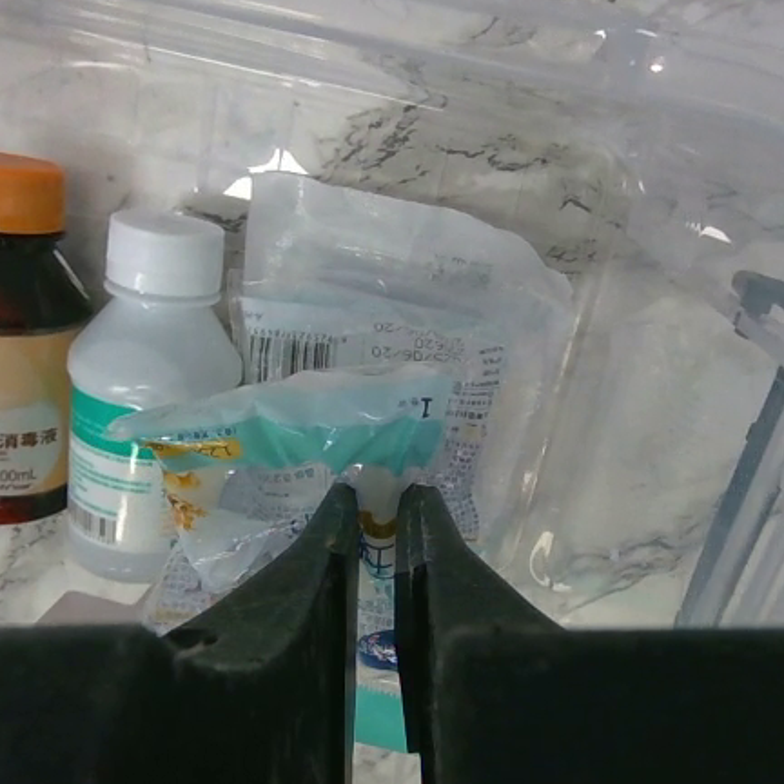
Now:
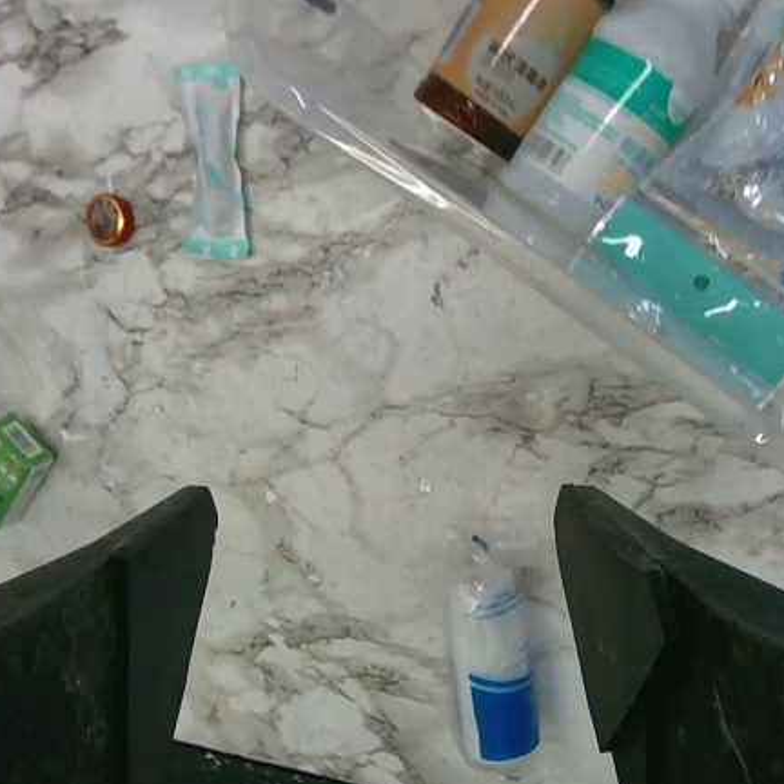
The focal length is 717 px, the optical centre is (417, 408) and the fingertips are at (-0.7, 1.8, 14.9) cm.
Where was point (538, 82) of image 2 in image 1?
[43, 438]
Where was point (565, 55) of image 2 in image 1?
[56, 399]
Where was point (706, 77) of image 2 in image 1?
[217, 373]
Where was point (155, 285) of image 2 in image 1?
out of view
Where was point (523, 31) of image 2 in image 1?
out of view
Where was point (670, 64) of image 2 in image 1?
[155, 398]
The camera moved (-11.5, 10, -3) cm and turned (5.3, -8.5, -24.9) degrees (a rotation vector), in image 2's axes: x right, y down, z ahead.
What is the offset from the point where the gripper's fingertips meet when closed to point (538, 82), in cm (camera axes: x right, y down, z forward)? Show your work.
Same point in image 1: (43, 438)
Lens distortion: small
Corrected for the turn = (43, 438) rotated by (-5.3, 8.5, 24.9) degrees = (174, 370)
Shift in x = 174 − 538 = -364 px
Pixels from centre = 174 − 417 = -243 px
Depth = (focal length × move right − pixels from centre × move ahead) / shift = (717 × (-11.5) − (-243) × (-3)) / (-364) = (-8245.5 − 729) / (-364) = -8974.5 / (-364) = 24.7 cm
Right of the camera = (x − centre x) × depth / focal length = (538 − 417) × 24.7 / 717 = 4.2 cm
Down from the camera = (y − centre y) × depth / focal length = (82 − 408) × 24.7 / 717 = -11.2 cm
From the fingertips = (right, down, depth) − fingertips = (4.2, -11.2, 24.7) − (-0.7, 1.8, 14.9) = (4.9, -13.0, 9.8) cm
Would the fingertips close on that exact spot? no
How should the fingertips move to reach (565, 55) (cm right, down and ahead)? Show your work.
Same point in image 1: (56, 399)
Lens distortion: small
Corrected for the turn = (56, 399) rotated by (-5.3, 8.5, 24.9) degrees = (200, 342)
Shift in x = 200 − 565 = -365 px
Pixels from centre = 200 − 417 = -217 px
Depth = (focal length × move right − pixels from centre × move ahead) / shift = (717 × (-11.5) − (-217) × (-3)) / (-365) = (-8245.5 − 651) / (-365) = -8896.5 / (-365) = 24.4 cm
Right of the camera = (x − centre x) × depth / focal length = (565 − 417) × 24.4 / 717 = 5.0 cm
Down from the camera = (y − centre y) × depth / focal length = (55 − 408) × 24.4 / 717 = -12.0 cm
From the fingertips = (right, down, depth) − fingertips = (5.0, -12.0, 24.4) − (-0.7, 1.8, 14.9) = (5.7, -13.8, 9.5) cm
Would the fingertips close on that exact spot? no
